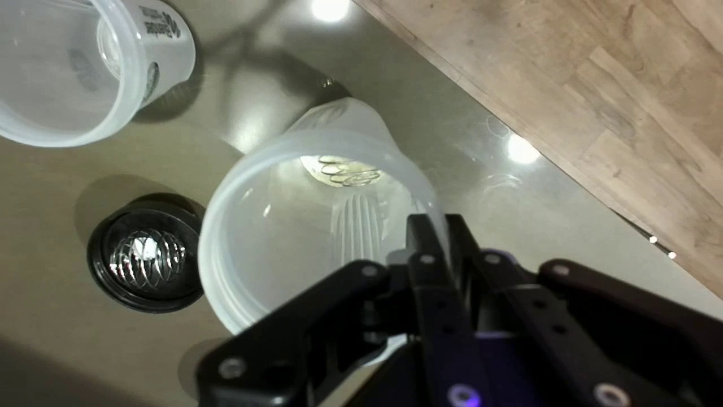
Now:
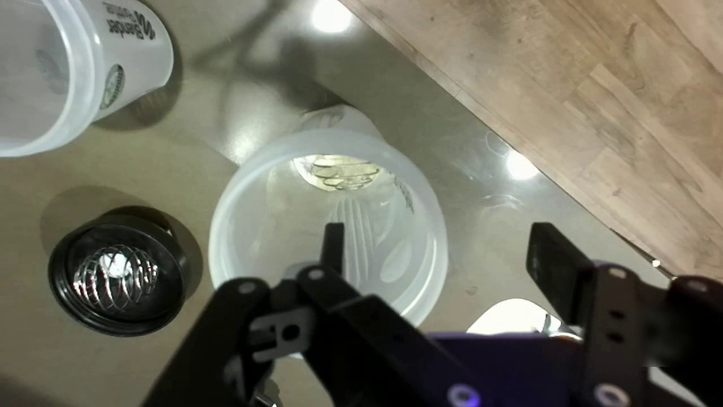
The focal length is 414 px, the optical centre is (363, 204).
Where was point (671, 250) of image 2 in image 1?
[671, 229]
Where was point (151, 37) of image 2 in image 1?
[178, 35]
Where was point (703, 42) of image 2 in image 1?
[702, 22]
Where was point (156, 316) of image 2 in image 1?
[185, 294]
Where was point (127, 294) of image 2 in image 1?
[160, 273]
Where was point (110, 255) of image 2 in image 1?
[141, 239]
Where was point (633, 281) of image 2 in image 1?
on the gripper
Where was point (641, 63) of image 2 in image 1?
[640, 45]
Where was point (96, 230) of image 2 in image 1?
[128, 216]
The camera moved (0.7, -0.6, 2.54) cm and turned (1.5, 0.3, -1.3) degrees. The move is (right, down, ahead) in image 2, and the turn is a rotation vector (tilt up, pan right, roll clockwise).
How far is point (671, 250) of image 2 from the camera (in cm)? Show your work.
In image 1: (671, 229)
Lens distortion: small
With the camera's turn undone = (671, 229) rotated by (-1.5, -0.3, 1.3) degrees = (668, 247)
Parallax in x = 668 - 671 = -3 px, too small to triangulate
Depth ≈ 147.1 cm
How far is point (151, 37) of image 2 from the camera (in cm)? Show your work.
In image 1: (178, 35)
Lens distortion: small
With the camera's turn undone = (178, 35) rotated by (-1.5, -0.3, 1.3) degrees = (181, 43)
Parallax in x = 181 - 151 = 30 px
Pixels from centre = 181 - 363 = -182 px
Depth = (focal length × move right - pixels from centre × move ahead) / parallax = (414 × 0.7 - (-182) × 2.54) / 30 = (289.8 - (-462.28)) / 30 = 752.08 / 30 = 25.1 cm
